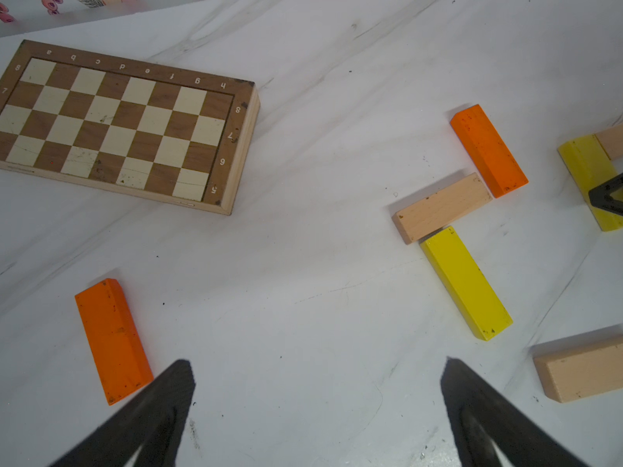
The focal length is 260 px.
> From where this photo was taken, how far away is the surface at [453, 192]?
Approximately 9.4 inches
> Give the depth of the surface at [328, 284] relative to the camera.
Approximately 9.3 inches
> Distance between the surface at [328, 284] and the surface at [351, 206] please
Approximately 2.9 inches
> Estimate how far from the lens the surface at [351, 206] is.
Approximately 10.0 inches
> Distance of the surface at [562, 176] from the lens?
Approximately 10.1 inches
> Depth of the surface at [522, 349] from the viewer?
Approximately 8.7 inches
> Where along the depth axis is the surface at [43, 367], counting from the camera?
Approximately 8.9 inches
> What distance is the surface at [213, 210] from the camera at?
Approximately 9.5 inches
